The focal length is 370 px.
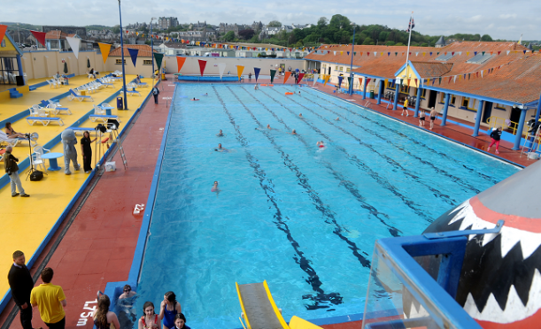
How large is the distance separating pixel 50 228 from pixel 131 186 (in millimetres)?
3090

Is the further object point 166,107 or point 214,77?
point 214,77

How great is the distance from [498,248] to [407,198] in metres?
9.52

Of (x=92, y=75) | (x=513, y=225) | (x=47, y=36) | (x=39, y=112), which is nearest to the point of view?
(x=513, y=225)

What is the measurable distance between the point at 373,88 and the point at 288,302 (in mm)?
28488

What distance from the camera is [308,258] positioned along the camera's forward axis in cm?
832

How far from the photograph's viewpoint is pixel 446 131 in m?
19.6

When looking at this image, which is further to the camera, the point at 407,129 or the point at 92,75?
the point at 92,75

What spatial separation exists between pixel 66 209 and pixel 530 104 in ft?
55.9

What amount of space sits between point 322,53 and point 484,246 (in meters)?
46.0

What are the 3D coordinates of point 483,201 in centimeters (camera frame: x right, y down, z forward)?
(170, 29, 295)

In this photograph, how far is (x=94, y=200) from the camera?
9.70 meters

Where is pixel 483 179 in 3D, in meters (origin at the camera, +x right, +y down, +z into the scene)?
(7.55, 0.52, 13.09)

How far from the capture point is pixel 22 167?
11.5m

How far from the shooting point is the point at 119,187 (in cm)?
1060

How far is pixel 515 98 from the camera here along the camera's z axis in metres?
15.8

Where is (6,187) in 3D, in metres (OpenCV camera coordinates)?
(-7.12, 0.63, 9.98)

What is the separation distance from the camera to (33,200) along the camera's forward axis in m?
9.22

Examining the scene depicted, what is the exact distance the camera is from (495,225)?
2.58m

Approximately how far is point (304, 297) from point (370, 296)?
508 centimetres

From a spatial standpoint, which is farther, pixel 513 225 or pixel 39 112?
pixel 39 112

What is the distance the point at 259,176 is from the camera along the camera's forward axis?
13.0 metres

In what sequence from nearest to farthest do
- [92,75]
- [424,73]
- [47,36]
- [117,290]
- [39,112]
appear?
[117,290] → [39,112] → [424,73] → [92,75] → [47,36]
